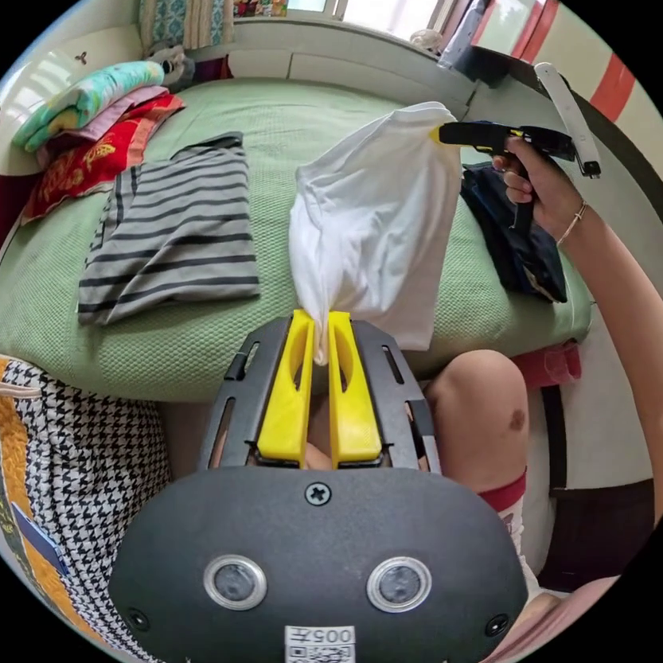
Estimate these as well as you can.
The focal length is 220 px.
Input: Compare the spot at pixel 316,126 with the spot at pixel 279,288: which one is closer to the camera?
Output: the spot at pixel 279,288
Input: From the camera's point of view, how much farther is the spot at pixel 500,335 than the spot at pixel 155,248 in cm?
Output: 14.4 cm
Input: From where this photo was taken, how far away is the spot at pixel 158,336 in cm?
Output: 24.8 cm
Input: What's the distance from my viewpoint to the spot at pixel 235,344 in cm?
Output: 27.1 cm
